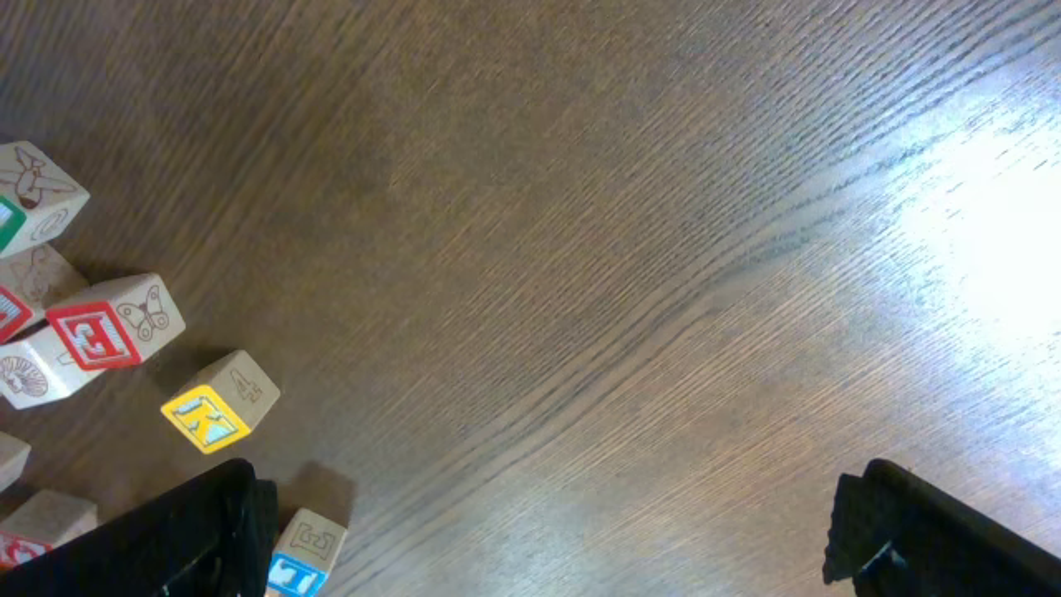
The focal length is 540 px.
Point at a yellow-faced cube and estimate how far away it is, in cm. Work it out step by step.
Location: (219, 408)
Edges: (197, 374), (251, 432)
Size in the image = sqrt((251 - 197)**2 + (432 - 374)**2) = 79 px
Physical size ~ 3.5 cm
Depth = focal length * physical size / size in the image = 540 * 3.5 / 79 = 23.9 cm
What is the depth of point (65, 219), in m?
0.226
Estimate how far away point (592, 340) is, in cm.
24.6
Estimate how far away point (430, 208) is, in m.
0.223
